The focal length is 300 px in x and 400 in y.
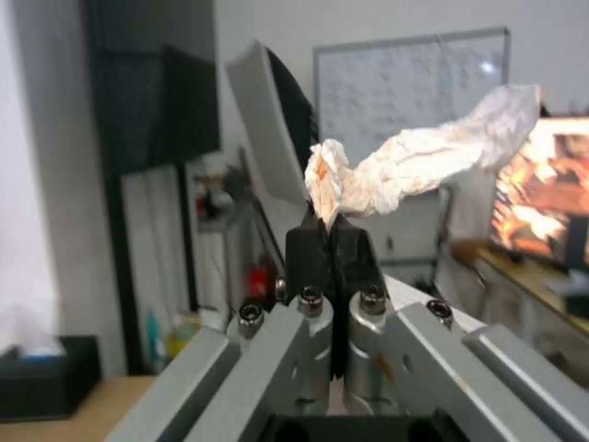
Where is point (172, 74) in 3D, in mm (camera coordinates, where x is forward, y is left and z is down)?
(1059, 440, -389)

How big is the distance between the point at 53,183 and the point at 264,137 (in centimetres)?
110.4

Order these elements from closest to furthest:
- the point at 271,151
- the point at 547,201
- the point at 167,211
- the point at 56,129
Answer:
the point at 56,129 → the point at 547,201 → the point at 167,211 → the point at 271,151

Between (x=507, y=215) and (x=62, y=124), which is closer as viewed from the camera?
(x=62, y=124)

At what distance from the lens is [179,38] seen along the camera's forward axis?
109.5 centimetres

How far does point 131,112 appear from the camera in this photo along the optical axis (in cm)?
85.7

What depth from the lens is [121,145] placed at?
0.821 metres

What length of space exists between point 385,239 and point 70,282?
260.8cm

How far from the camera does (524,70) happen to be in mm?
2372

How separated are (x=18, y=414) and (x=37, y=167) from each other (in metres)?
0.428

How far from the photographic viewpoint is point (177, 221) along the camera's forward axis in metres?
1.390

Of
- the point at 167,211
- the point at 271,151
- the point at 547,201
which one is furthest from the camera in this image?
the point at 271,151

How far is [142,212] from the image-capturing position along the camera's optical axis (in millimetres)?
1115

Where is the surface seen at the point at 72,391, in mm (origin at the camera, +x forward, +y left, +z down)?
(683, 518, 297)

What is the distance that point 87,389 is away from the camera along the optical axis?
2.382 ft

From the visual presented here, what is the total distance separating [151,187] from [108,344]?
45.2 centimetres

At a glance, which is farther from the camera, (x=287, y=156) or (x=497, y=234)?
(x=287, y=156)

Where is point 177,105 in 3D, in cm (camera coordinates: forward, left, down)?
(109.8, 43.7, -31.6)

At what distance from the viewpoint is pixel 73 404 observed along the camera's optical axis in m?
0.688

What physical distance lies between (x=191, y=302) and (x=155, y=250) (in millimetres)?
333

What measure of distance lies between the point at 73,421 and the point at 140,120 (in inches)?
24.16

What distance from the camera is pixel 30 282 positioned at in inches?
29.80
